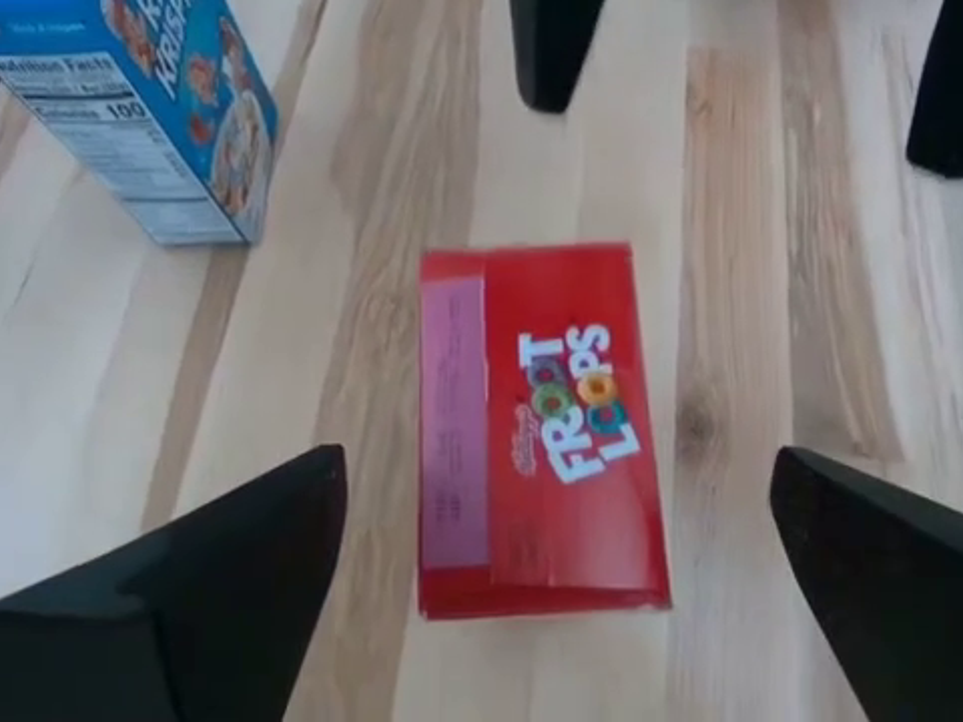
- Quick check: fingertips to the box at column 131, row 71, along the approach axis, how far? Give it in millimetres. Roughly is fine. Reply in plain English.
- In the pointing direction, the distance still to close between the jaws and the box at column 131, row 71 is 108 millimetres.
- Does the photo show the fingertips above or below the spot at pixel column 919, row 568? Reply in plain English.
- The fingertips appear above the spot at pixel column 919, row 568 in the photo.
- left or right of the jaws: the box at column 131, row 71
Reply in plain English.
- To grasp the box at column 131, row 71, the jaws have to slide left.
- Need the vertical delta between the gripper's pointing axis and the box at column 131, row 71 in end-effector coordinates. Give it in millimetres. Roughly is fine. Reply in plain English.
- Aligning the fingers with the box at column 131, row 71, as seen in the wrist camera, takes a vertical move of 70 millimetres up.
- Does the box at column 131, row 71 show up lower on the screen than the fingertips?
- No.
